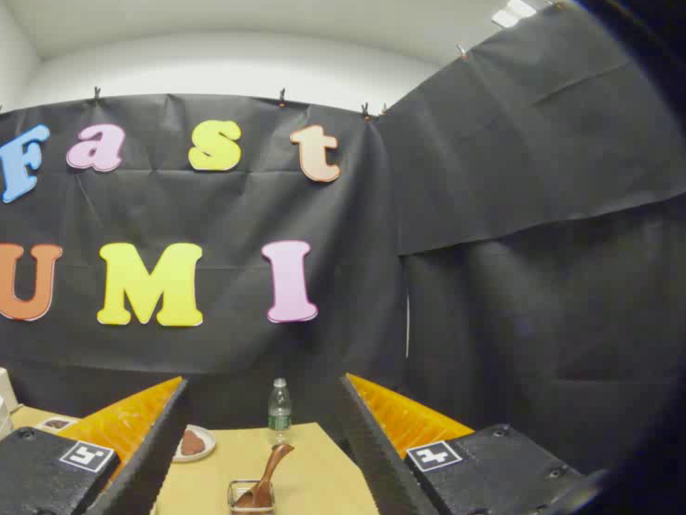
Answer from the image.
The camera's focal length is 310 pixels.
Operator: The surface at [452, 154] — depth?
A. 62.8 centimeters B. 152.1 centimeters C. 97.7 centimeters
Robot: C
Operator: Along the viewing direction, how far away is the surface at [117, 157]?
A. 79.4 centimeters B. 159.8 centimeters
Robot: A
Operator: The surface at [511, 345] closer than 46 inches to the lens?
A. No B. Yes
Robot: B
